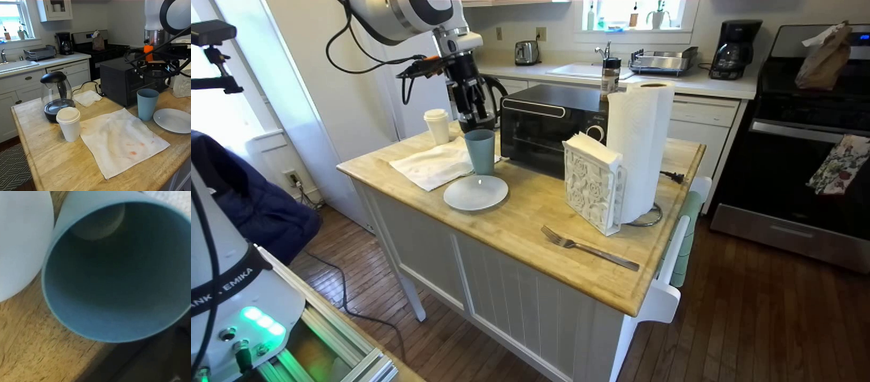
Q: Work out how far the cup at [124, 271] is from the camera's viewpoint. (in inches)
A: 10.9 inches from the camera.
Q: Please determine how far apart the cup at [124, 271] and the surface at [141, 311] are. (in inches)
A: That's roughly 2.0 inches.
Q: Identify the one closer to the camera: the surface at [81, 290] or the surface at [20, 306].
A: The surface at [81, 290], it seems.
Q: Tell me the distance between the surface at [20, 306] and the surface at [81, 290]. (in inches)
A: approx 4.6 inches
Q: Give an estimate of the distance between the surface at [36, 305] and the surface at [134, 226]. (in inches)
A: I'd say 5.0 inches.
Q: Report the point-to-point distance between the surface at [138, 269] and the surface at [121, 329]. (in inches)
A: They're about 2.4 inches apart.
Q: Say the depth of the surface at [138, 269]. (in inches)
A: Approximately 10.5 inches.
